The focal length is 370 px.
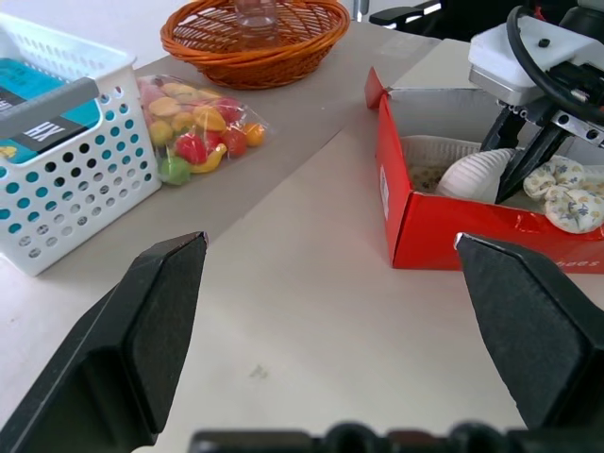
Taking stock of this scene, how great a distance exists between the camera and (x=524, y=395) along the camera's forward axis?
73mm

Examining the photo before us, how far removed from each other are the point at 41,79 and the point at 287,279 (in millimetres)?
295

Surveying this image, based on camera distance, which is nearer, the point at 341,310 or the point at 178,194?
the point at 341,310

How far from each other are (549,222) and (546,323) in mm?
193

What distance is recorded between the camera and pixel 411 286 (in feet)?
0.850

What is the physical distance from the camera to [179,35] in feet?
1.694

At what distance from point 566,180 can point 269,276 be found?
0.206 meters

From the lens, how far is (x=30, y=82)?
1.098ft

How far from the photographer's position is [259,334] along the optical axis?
242 mm

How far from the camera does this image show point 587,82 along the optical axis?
18.6 cm

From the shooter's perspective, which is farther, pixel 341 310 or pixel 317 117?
pixel 317 117

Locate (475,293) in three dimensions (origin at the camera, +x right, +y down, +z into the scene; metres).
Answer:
(0.044, 0.017, 0.094)

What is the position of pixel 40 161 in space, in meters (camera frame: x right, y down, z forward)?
(-0.174, -0.045, 0.244)

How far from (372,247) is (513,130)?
13.1 cm

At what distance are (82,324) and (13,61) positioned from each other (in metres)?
0.444

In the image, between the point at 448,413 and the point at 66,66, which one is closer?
the point at 448,413

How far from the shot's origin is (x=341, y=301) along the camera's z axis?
25.5 centimetres

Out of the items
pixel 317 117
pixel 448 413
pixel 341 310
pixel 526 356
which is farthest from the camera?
pixel 317 117

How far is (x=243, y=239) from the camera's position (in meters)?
0.304

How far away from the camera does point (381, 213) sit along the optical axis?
0.311 m

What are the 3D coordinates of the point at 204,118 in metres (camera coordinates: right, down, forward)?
(-0.093, -0.105, 0.353)

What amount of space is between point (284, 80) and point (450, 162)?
26.0 centimetres

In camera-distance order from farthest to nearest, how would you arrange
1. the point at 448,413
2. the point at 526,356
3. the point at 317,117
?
the point at 317,117 → the point at 448,413 → the point at 526,356
